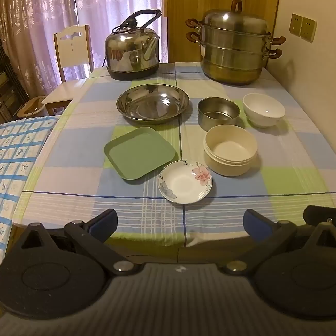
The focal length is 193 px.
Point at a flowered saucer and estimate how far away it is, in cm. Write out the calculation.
Pixel: (185, 181)
Edges: (160, 190), (210, 173)
Apparent span = √((210 - 160)² + (190 - 173)²) = 53 px
Physical span ≈ 10.2 cm
Depth = focal length × physical span / apparent span = 193 × 10.2 / 53 = 37.1 cm
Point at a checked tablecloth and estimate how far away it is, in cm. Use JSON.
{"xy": [288, 181], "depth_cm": 38.1}
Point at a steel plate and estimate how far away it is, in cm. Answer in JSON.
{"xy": [153, 104], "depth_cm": 56.0}
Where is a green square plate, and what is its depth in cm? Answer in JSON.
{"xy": [139, 152], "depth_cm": 43.4}
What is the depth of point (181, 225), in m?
0.32
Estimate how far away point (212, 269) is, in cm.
5.8
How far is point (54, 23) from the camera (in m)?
1.10
